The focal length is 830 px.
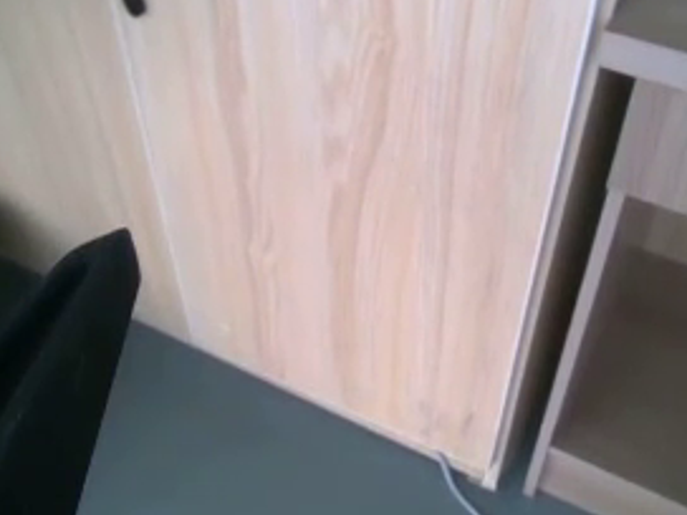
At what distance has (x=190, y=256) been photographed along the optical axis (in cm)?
101.6

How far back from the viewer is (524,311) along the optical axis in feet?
2.618

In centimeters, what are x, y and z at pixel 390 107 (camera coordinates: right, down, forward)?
(4.1, -12.6, 71.1)

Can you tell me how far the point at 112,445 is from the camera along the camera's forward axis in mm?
1146

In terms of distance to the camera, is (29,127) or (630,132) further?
(29,127)

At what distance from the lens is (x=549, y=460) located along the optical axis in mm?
1014

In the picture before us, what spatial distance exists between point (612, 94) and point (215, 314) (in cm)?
60.3

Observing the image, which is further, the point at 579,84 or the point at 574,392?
the point at 574,392

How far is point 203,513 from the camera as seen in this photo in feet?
3.536

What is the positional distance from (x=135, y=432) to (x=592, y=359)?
0.630m

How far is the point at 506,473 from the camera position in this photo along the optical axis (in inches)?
42.47

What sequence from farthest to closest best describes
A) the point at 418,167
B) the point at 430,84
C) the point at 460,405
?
1. the point at 460,405
2. the point at 418,167
3. the point at 430,84

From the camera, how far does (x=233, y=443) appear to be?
114.2 centimetres

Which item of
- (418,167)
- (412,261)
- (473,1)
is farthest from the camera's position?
(412,261)

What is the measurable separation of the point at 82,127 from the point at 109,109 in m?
0.064

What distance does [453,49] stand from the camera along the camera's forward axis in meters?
0.644

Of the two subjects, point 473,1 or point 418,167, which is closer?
point 473,1

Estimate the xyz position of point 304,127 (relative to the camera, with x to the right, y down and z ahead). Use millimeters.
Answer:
(-34, -118, 776)

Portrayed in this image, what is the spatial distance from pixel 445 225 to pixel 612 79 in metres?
0.207

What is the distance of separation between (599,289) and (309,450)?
509 millimetres

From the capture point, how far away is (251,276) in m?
0.981

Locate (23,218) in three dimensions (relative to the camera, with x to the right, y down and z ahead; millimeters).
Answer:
(-437, -52, 1167)

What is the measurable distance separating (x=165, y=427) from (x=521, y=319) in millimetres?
580
